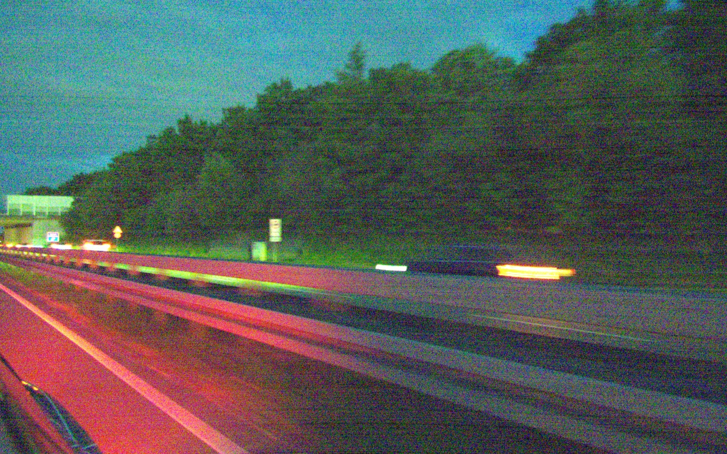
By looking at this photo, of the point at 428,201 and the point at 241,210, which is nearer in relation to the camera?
the point at 428,201

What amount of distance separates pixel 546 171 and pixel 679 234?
5.61 metres

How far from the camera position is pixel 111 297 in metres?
8.85

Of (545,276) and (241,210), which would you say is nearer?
(545,276)

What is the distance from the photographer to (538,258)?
8533mm

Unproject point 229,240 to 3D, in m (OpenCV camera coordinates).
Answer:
(-12.05, 1.36, 35.35)

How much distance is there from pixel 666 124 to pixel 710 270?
587 centimetres

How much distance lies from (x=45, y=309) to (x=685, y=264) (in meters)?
19.9

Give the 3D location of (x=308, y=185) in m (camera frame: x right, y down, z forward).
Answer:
(-3.69, -2.87, 28.10)

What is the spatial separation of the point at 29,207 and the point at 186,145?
1570 inches

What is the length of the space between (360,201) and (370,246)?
3.17 meters

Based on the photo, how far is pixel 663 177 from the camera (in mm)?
15620

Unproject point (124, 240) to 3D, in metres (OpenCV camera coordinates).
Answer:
(-31.76, 2.00, 51.45)

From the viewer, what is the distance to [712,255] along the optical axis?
14052mm

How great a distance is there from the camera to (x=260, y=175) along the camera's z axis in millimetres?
42913

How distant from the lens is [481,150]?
1934cm

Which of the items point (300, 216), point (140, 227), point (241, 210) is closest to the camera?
point (300, 216)

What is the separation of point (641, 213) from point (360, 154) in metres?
14.7

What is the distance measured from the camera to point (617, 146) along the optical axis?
17.2m

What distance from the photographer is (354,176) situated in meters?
26.0

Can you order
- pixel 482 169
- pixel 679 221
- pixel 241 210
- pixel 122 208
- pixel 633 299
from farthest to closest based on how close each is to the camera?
1. pixel 122 208
2. pixel 241 210
3. pixel 482 169
4. pixel 679 221
5. pixel 633 299

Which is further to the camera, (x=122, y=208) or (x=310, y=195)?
(x=122, y=208)

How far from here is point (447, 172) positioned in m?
20.0
